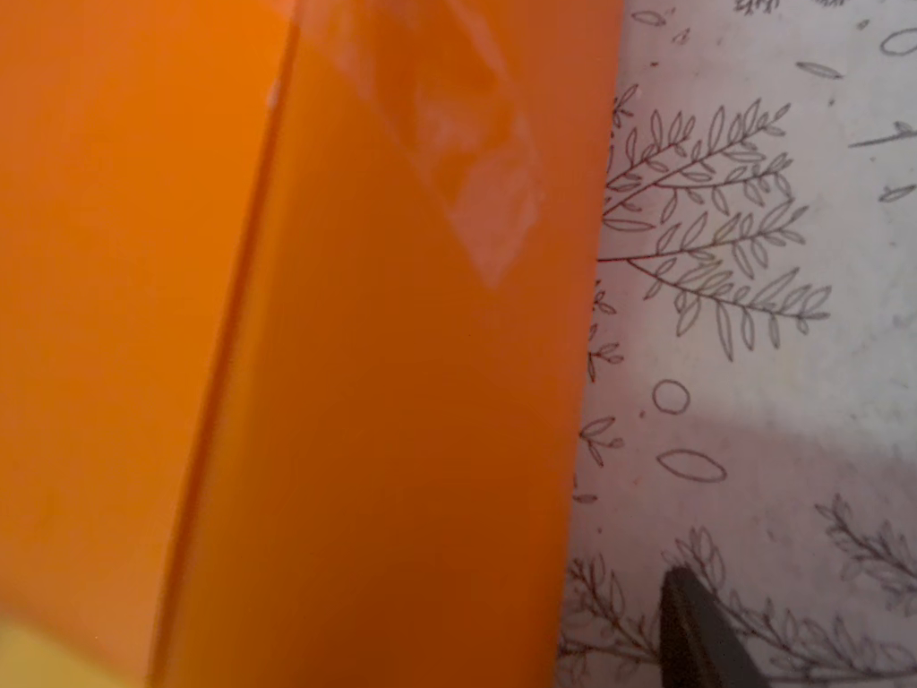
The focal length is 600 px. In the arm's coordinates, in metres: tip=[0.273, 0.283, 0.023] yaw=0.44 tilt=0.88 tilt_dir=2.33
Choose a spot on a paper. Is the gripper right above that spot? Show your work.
Paper: at (69, 207)
Spot straight below the gripper: (562, 599)
Offset right in the image ≈ -0.021 m
Offset up in the image ≈ 0.039 m
Image right, in the arm's axes = (cos(yaw), sin(yaw)) = (cos(0.44), sin(0.44)) = (0.905, 0.426)
Image up, in the arm's axes = (-sin(yaw), cos(yaw)) = (-0.426, 0.905)
Move = offset right * image right + offset up * image up = -0.021 * (0.905, 0.426) + 0.039 * (-0.426, 0.905) = (-0.036, 0.026) m
Goal = tip + move = (0.273, 0.283) + (-0.036, 0.026) = (0.237, 0.309) m
Length of the move = sqrt((-0.036)^2 + 0.026^2) = 0.044 m
Lined up (within 0.02 m)? 0.044 >= 0.02, so no
